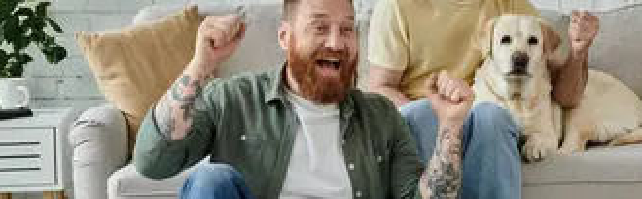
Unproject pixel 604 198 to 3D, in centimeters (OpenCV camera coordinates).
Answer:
(65, 23, 289)

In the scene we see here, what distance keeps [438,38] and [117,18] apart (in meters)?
1.55

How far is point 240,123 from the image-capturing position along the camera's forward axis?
7.42 feet

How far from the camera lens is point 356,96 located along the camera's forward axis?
2.30 m

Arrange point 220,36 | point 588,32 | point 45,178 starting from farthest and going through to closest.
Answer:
point 45,178 → point 588,32 → point 220,36

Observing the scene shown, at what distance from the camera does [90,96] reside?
4.35 m

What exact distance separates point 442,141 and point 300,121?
0.26 metres

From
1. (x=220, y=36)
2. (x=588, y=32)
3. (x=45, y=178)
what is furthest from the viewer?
(x=45, y=178)

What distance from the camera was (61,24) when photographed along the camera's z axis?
4.27 metres

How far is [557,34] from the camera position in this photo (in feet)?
9.99

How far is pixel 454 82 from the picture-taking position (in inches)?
82.8

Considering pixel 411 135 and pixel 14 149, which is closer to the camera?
pixel 411 135

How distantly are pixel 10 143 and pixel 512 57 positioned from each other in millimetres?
1350

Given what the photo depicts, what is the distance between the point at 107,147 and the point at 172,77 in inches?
12.5

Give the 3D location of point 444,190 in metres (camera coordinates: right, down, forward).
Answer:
(0.21, 0.16, 2.18)

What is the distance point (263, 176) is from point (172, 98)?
0.71 feet

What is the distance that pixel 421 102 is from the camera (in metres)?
2.63

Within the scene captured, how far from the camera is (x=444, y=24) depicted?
3.04 m

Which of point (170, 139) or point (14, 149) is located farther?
point (14, 149)

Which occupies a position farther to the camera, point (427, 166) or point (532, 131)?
point (532, 131)

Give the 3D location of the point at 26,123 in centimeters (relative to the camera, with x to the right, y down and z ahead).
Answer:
(-77, 6, 335)

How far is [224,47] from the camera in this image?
6.84ft

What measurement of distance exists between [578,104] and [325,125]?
1.02m
